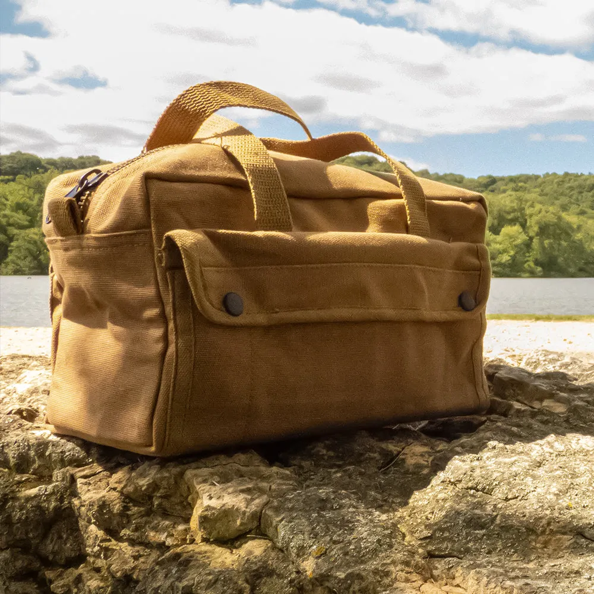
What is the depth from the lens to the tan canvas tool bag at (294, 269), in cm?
59.6
